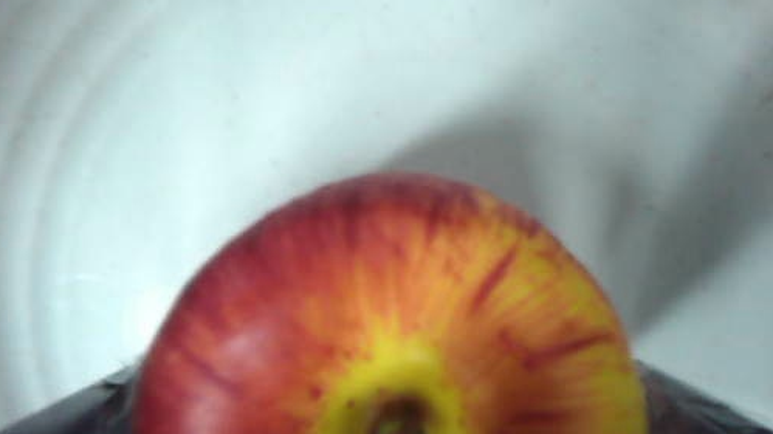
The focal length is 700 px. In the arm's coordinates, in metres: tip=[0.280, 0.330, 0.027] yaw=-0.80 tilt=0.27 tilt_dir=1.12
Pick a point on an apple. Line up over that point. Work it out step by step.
Apple: at (394, 396)
Going straight down, the gripper lands at: (391, 380)
Error right in the image ≈ 0.005 m
Error up in the image ≈ 0.015 m, after correcting for the viewing angle (in raw pixels, the point is below the landing spot)
Image right, in the arm's axes = (cos(yaw), sin(yaw)) = (cos(-0.80), sin(-0.80)) = (0.697, -0.717)
Image up, in the arm's axes = (-sin(yaw), cos(yaw)) = (0.717, 0.697)
Move = error right × image right + error up × image up = 0.005 × (0.697, -0.717) + 0.015 × (0.717, 0.697) = (0.014, 0.007) m
Goal = tip + move = (0.280, 0.330) + (0.014, 0.007) = (0.294, 0.337) m
Length of the move = √(0.014² + 0.007²) = 0.016 m
Already lined up (within 0.02 m)? 0.016 < 0.02, so yes
